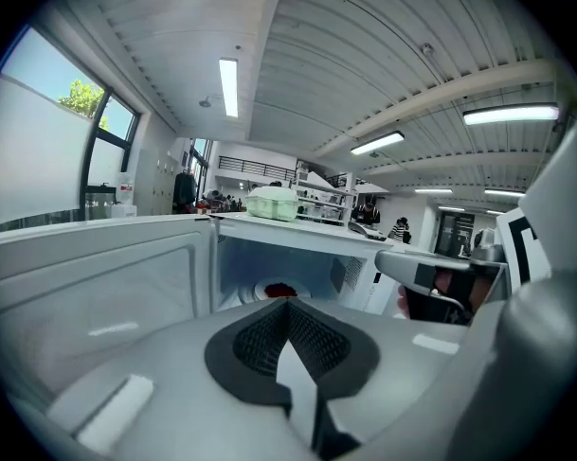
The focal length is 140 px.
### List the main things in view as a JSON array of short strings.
["gripper", "open microwave", "plate", "green container", "windows", "ceiling lights", "shelves"]

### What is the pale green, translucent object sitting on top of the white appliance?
It is a plastic container.

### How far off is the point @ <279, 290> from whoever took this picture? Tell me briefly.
0.385 m, roughly.

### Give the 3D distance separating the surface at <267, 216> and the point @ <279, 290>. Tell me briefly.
Close to 0.223 m.

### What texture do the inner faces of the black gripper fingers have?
They have a textured, grid-like pattern of small ridges.

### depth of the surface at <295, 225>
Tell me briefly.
Roughly 0.264 m from the viewpoint.

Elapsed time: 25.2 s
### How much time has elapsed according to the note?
The elapsed time is 25.2 seconds.

